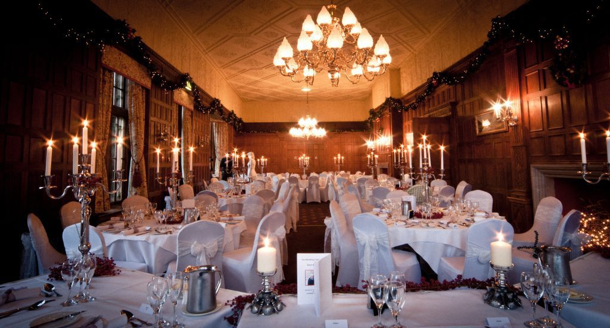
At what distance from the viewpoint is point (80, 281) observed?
1519 mm

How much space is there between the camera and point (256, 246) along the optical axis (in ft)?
9.50

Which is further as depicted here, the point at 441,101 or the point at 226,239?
the point at 441,101

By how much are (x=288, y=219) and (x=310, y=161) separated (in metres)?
10.7

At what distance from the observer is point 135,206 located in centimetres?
355

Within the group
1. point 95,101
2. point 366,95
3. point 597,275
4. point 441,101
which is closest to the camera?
point 597,275

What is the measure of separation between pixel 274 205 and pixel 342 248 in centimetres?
102

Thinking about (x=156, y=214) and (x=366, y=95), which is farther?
(x=366, y=95)

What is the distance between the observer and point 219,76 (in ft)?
39.5

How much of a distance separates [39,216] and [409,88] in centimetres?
1078

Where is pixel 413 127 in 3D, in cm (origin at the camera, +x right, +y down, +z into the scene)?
(301, -101, 816)

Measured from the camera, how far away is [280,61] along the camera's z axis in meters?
5.22

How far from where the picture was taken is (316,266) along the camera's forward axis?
127 centimetres

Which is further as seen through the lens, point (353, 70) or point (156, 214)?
point (353, 70)

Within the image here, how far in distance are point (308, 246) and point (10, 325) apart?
4445 mm

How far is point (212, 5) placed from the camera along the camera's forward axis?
274 inches

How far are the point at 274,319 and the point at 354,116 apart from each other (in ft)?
55.0

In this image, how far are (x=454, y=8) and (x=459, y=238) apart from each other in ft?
21.6

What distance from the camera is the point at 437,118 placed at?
26.5 ft

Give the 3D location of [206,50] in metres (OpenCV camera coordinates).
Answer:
(-3.24, -3.74, 9.62)

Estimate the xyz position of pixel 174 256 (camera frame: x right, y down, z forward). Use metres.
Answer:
(-1.35, 0.96, 3.03)

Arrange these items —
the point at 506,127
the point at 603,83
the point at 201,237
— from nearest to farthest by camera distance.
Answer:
the point at 201,237 → the point at 603,83 → the point at 506,127

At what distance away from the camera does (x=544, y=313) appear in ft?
4.04
